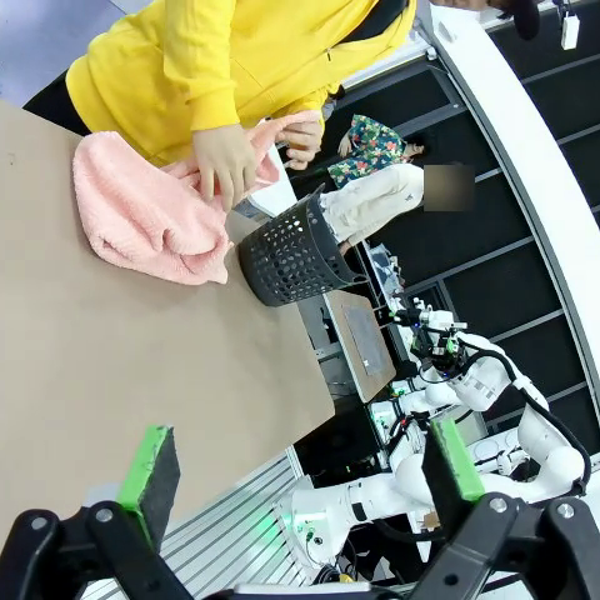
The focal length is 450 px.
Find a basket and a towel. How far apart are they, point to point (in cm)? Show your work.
Basket: pixel (293, 261), depth ≈ 100.1 cm
Towel: pixel (148, 219), depth ≈ 64.1 cm
Gap in the image plane ≈ 21.0 cm
Depth gap = 100.1 − 64.1 = 36.0 cm
Total distance = √(gap in the image plane² + depth gap²) = √(21.0² + 36.0²) = 41.7 cm
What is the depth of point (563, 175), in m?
4.181
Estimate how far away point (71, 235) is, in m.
0.547
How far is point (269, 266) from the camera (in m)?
1.020
